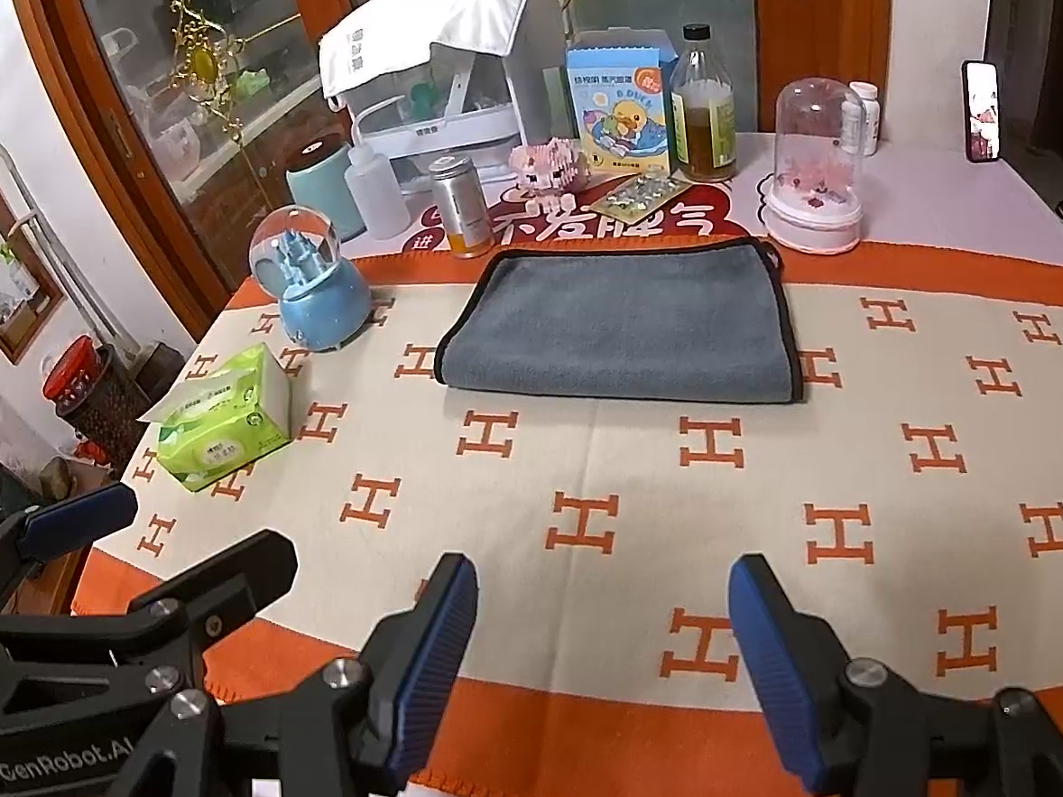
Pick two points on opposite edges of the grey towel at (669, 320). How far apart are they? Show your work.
True size ≈ 29.6 cm
Opposite edges: (458, 320), (790, 320)
Size in the image = 790 - 458 = 332 px
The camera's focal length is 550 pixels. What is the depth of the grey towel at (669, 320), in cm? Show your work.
Distance from the camera = focal length × true size / size in the image = 550 × 29.6 / 332 = 49.0 cm
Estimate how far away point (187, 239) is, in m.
1.064
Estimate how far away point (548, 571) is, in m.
0.355
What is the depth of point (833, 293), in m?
0.482
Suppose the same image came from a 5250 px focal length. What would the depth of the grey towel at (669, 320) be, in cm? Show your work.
Distance from the camera = focal length × true size / size in the image = 5250 × 29.6 / 332 = 468.1 cm
